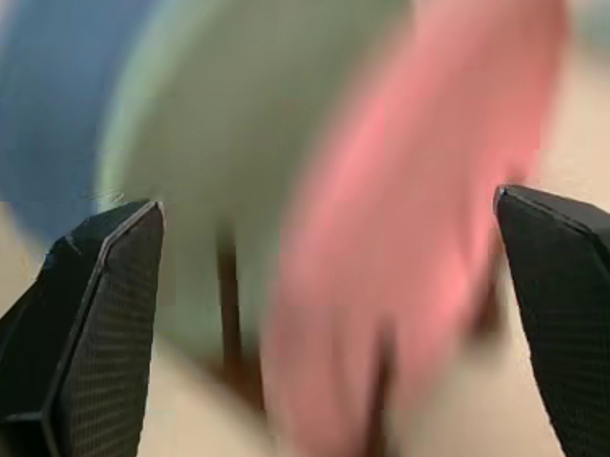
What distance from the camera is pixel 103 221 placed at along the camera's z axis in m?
0.084

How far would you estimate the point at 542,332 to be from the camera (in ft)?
0.300

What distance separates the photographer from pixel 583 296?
0.078 m

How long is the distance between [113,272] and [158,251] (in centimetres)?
2.7

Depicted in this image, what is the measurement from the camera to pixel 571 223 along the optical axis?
82mm

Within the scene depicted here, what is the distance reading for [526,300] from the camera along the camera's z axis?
97 millimetres

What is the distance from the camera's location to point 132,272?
8.3 cm

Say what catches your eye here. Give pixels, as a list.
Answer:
- pink plate [409, 192]

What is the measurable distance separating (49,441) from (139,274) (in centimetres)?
3.1

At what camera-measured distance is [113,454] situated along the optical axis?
0.074m

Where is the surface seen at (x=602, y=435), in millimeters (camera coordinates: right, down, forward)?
(34, 23, 76)

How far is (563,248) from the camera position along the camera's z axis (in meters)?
0.083

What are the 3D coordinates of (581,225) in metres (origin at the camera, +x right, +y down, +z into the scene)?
(0.034, 0.000, 0.080)
